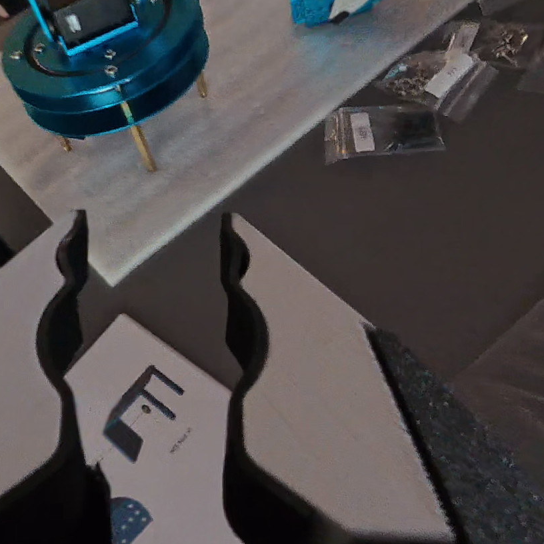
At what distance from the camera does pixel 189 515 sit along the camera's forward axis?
0.220m

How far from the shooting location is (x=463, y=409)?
0.284 feet

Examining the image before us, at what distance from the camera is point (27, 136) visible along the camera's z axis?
36.2cm

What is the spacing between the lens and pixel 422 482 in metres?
0.074

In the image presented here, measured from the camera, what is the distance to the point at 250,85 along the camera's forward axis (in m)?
0.360

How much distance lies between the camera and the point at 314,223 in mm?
297

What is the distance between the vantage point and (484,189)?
29.7 cm

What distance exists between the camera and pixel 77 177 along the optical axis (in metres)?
0.333

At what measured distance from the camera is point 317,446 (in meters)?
0.076
